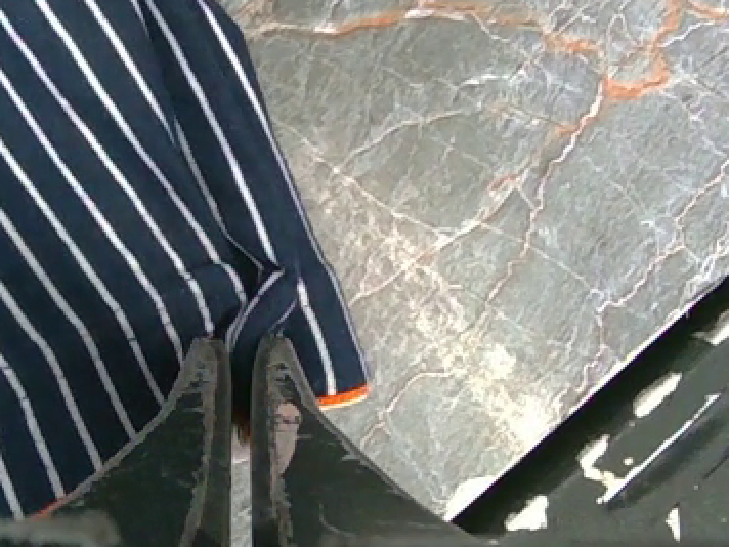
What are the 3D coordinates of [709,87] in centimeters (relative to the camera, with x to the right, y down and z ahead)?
(6.7, -3.7, 18.1)

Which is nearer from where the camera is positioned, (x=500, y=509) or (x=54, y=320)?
(x=54, y=320)

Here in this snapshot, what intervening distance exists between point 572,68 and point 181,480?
12.1 centimetres

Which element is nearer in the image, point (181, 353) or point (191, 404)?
point (191, 404)

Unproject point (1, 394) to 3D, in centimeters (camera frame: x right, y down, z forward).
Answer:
(-6.4, 2.1, 15.0)

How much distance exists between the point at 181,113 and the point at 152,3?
2.0 cm

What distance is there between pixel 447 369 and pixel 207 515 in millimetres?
95

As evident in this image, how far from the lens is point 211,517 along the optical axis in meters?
0.079

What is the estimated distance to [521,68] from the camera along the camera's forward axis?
0.567ft

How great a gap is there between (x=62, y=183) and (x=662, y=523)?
13.0 centimetres

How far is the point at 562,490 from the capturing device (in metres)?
0.175

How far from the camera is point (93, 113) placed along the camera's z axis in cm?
15.0

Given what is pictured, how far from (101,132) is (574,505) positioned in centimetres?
11.2

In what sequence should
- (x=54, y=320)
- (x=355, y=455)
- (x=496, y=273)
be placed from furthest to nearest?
(x=496, y=273), (x=54, y=320), (x=355, y=455)

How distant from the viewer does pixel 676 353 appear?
7.10 inches

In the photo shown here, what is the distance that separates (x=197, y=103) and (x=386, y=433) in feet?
0.229

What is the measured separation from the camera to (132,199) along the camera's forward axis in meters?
0.152

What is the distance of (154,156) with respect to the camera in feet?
0.502

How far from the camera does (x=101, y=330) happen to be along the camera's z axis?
0.500 ft

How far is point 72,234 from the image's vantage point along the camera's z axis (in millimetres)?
150

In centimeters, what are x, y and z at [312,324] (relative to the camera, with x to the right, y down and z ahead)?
(-1.0, 0.9, 16.0)

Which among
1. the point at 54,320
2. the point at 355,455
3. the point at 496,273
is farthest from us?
the point at 496,273

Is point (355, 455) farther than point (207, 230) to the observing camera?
No
